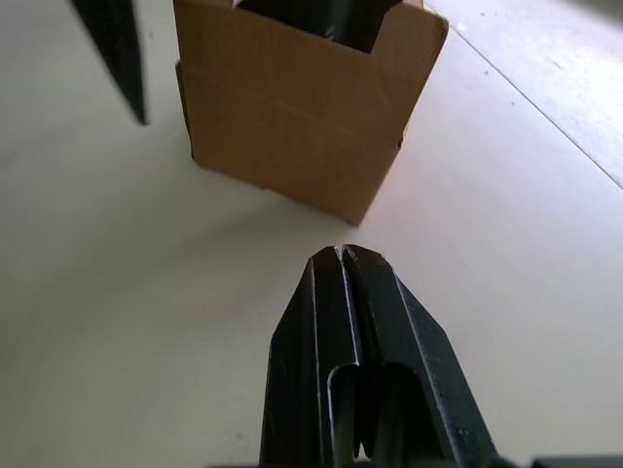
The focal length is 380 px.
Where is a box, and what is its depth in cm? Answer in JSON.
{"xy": [297, 114], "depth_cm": 16.2}
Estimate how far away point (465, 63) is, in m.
0.277
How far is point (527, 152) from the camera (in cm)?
24.1
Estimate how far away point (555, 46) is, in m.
0.295
